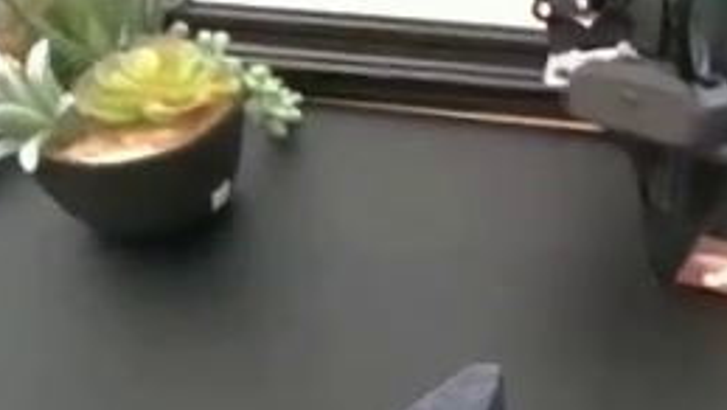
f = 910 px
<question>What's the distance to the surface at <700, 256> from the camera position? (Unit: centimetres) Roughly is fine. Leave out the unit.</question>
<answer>41</answer>
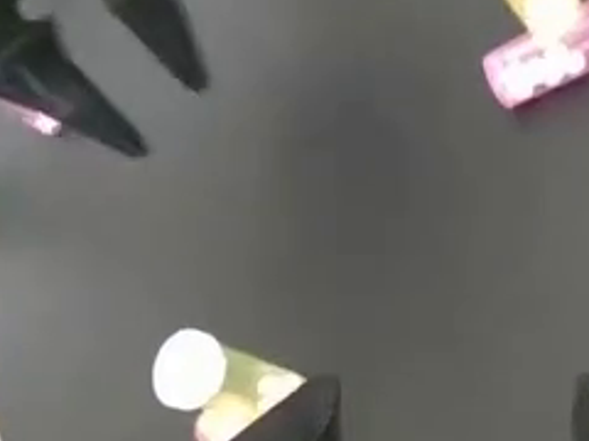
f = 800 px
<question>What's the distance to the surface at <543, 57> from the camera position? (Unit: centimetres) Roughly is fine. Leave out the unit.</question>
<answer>29</answer>
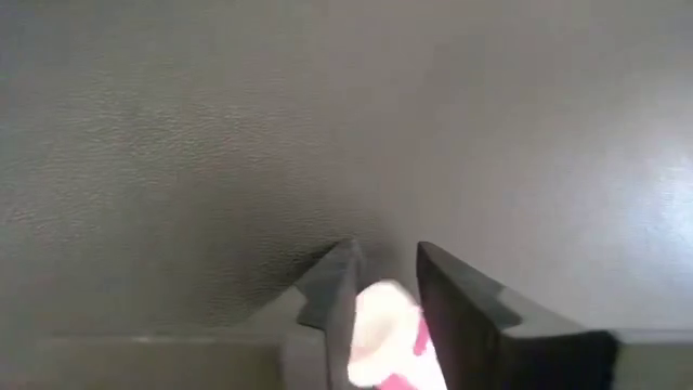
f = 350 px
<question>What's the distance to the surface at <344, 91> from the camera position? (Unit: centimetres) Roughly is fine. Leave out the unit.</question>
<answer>10</answer>
